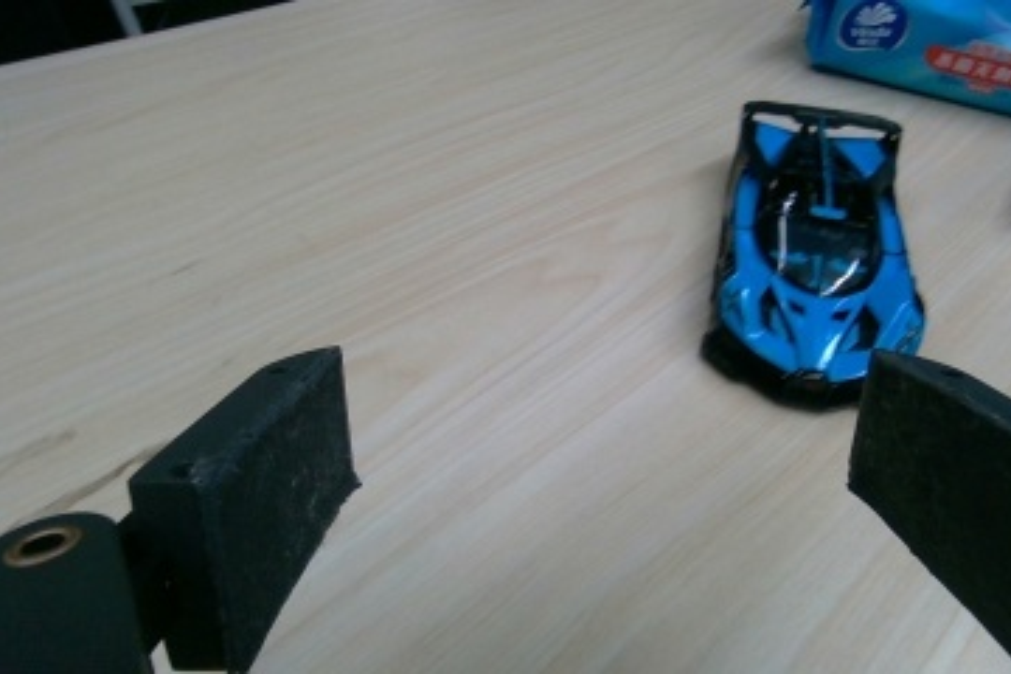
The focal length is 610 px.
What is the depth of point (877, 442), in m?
0.09
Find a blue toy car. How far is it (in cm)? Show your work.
Location: (818, 301)
Opposite edges: (722, 241), (908, 271)
Size in pixels = sqrt((908 - 722)^2 + (271 - 241)^2) = 188 px
Real size: about 6.3 cm
Distance from the camera = focal length * real size / size in pixels = 610 * 6.3 / 188 = 20.4 cm
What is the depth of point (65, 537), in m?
0.06
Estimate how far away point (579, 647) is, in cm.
14.8
